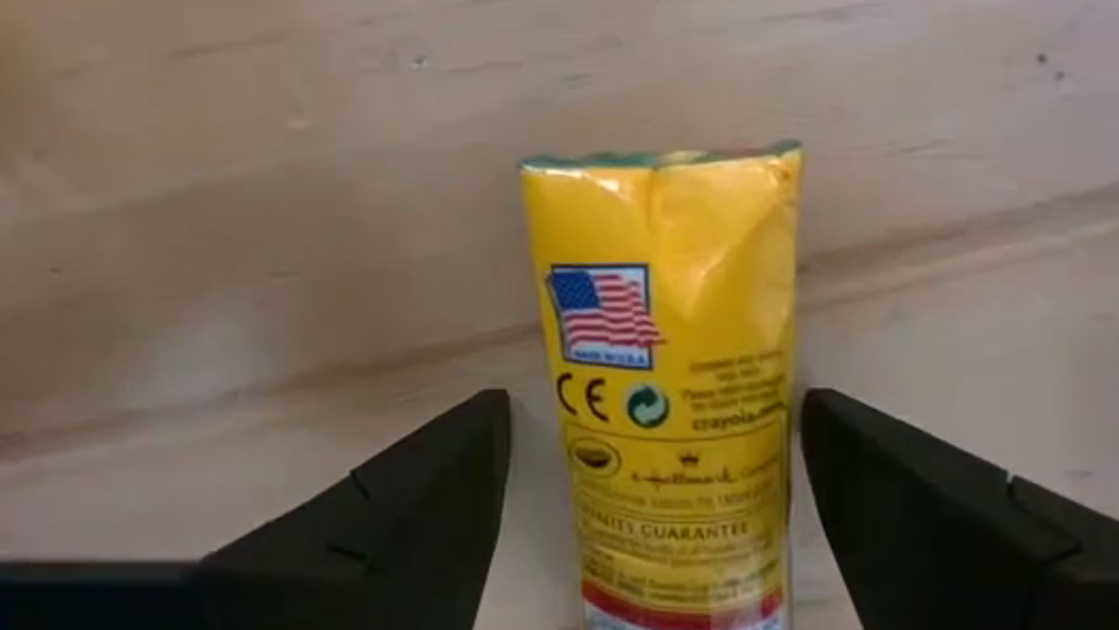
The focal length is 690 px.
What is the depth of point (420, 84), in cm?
9.5
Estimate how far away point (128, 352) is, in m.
0.104
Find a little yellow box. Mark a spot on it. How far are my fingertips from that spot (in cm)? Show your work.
Where the fingertips would meet: at (661, 414), depth ≈ 11.0 cm
Little yellow box: at (673, 437), depth ≈ 8.6 cm
Forward = object depth - fingertip depth = 8.6 - 11.0 = -2.4 cm
Right of the fingertips ≈ -0.1 cm
Down from the fingertips ≈ -0.1 cm
Distance = sqrt(forward^2 + right^2 + down^2) = sqrt((-2.4)^2 + (-0.1)^2 + (-0.1)^2) = 2.4 cm
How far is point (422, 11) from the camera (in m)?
0.093
